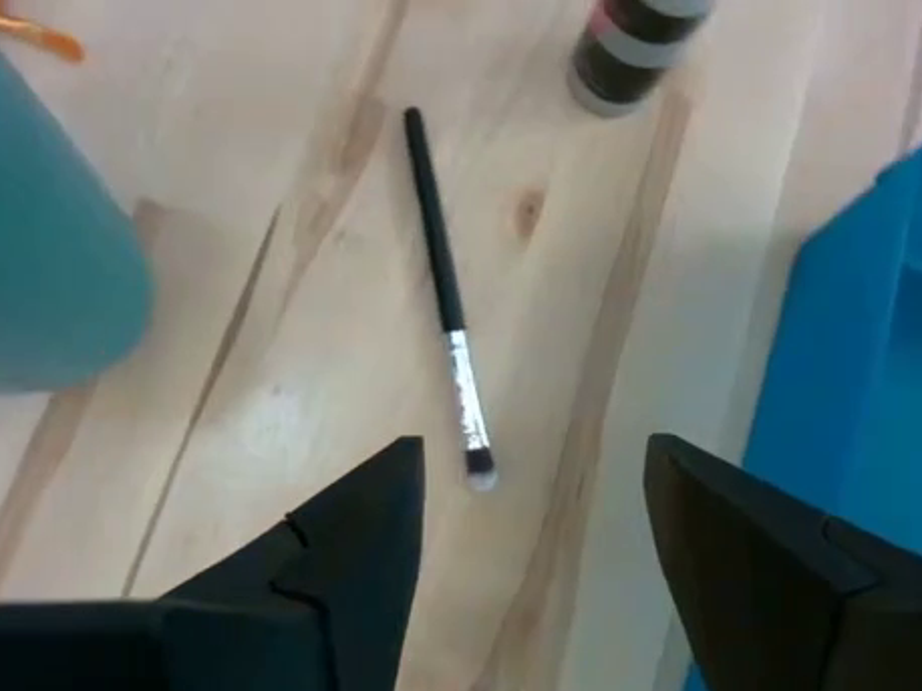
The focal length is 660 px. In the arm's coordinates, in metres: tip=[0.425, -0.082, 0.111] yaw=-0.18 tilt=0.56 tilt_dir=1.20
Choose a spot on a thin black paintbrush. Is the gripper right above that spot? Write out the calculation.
Thin black paintbrush: at (480, 462)
Where the gripper would land: (476, 479)
Offset right in the image ≈ 0.000 m
Offset up in the image ≈ 0.005 m
Image right, in the arm's axes = (cos(yaw), sin(yaw)) = (cos(-0.18), sin(-0.18)) = (0.984, -0.179)
Image up, in the arm's axes = (-sin(yaw), cos(yaw)) = (0.179, 0.984)
Move = offset right × image right + offset up × image up = 0.000 × (0.984, -0.179) + 0.005 × (0.179, 0.984) = (0.001, 0.005) m
Goal = tip + move = (0.425, -0.082) + (0.001, 0.005) = (0.426, -0.077) m
Length of the move = √(0.001² + 0.005²) = 0.005 m
Lined up (within 0.02 m)? 0.005 < 0.02, so yes
